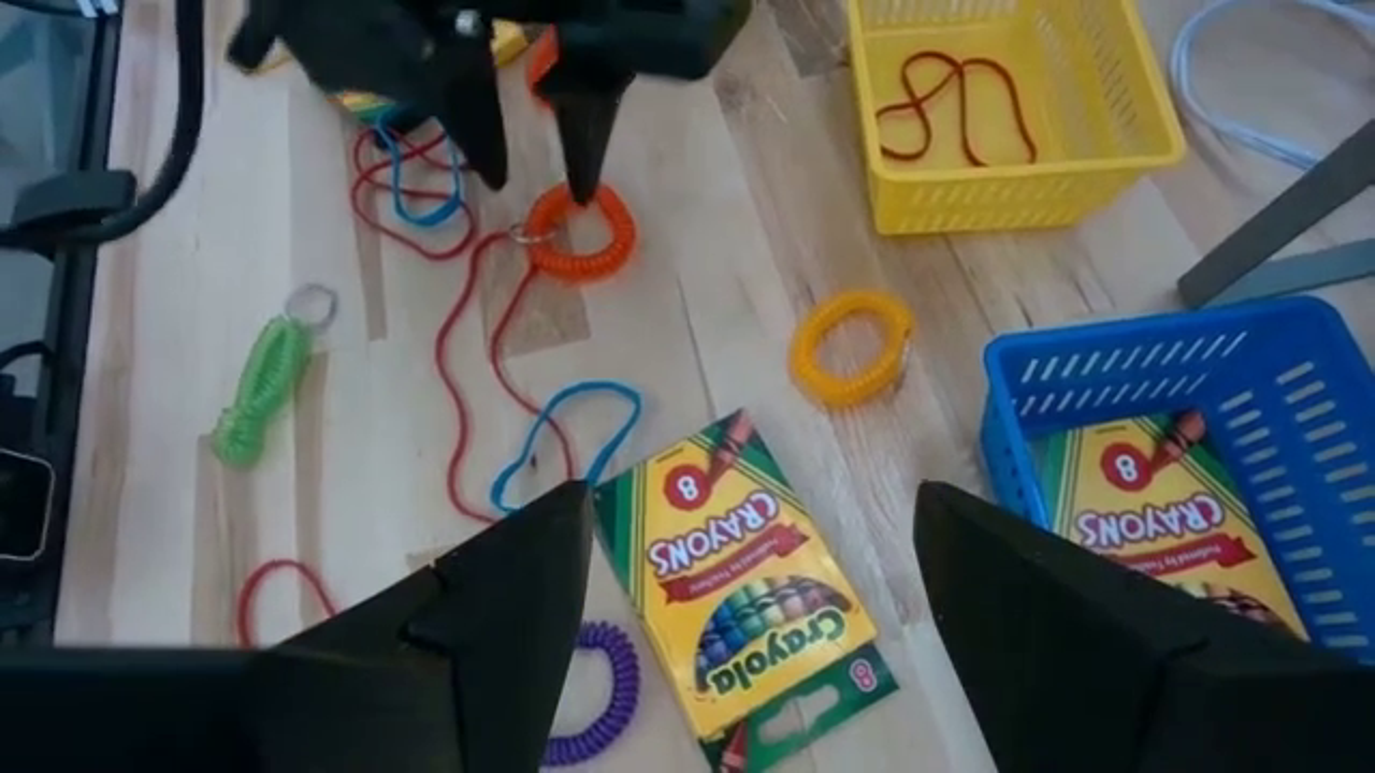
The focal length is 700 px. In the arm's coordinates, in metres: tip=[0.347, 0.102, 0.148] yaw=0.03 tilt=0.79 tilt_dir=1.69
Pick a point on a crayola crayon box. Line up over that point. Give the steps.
Crayola crayon box: pixel (761, 630)
Where the gripper would land: (756, 618)
Gap right in the image ≈ 0.001 m
Gap up in the image ≈ -0.004 m
Image right, in the arm's axes = (cos(yaw), sin(yaw)) = (cos(0.03), sin(0.03)) = (1.000, 0.030)
Image up, in the arm's axes = (-sin(yaw), cos(yaw)) = (-0.030, 1.000)
Move = gap right * image right + gap up * image up = 0.001 * (1.000, 0.030) + (-0.004) * (-0.030, 1.000) = (0.001, -0.004) m
Target = tip + move = (0.347, 0.102) + (0.001, -0.004) = (0.348, 0.098) m
Length of the move = sqrt(0.001^2 + (-0.004)^2) = 0.004 m
Lined up before moving (within 0.02 m)? 0.004 < 0.02, so yes
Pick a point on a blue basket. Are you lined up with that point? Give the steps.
Blue basket: pixel (1257, 363)
Where the gripper would land: (756, 618)
Gap right in the image ≈ 0.175 m
Gap up in the image ≈ 0.079 m
Image right, in the arm's axes = (cos(yaw), sin(yaw)) = (cos(0.03), sin(0.03)) = (1.000, 0.030)
Image up, in the arm's axes = (-sin(yaw), cos(yaw)) = (-0.030, 1.000)
Move = gap right * image right + gap up * image up = 0.175 * (1.000, 0.030) + 0.079 * (-0.030, 1.000) = (0.173, 0.084) m
Target = tip + move = (0.347, 0.102) + (0.173, 0.084) = (0.520, 0.186) m
Length of the move = sqrt(0.173^2 + 0.084^2) = 0.192 m
Lined up (within 0.02 m)? 0.192 >= 0.02, so no
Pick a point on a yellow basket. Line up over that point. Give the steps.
Yellow basket: pixel (1070, 46)
Where the gripper would land: (756, 618)
Gap right in the image ≈ 0.155 m
Gap up in the image ≈ 0.249 m
Image right, in the arm's axes = (cos(yaw), sin(yaw)) = (cos(0.03), sin(0.03)) = (1.000, 0.030)
Image up, in the arm's axes = (-sin(yaw), cos(yaw)) = (-0.030, 1.000)
Move = gap right * image right + gap up * image up = 0.155 * (1.000, 0.030) + 0.249 * (-0.030, 1.000) = (0.148, 0.254) m
Target = tip + move = (0.347, 0.102) + (0.148, 0.254) = (0.495, 0.356) m
Length of the move = sqrt(0.148^2 + 0.254^2) = 0.294 m
Lined up before moving (within 0.02 m)? 0.294 >= 0.02, so no
